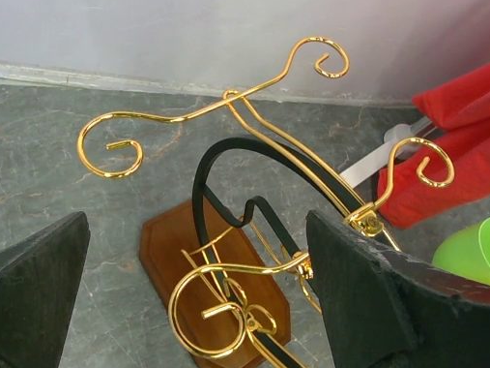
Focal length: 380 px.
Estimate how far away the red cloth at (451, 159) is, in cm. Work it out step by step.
True size ≈ 14.7 cm
Endpoints: (425, 93), (468, 201)
Size in pixels = √((468 − 425)² + (201 − 93)²) = 116 px
Depth = focal length × true size / size in pixels = 380 × 14.7 / 116 = 48.2 cm
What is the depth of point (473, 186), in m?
0.440
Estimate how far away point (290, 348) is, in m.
0.467
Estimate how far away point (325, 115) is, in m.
0.651
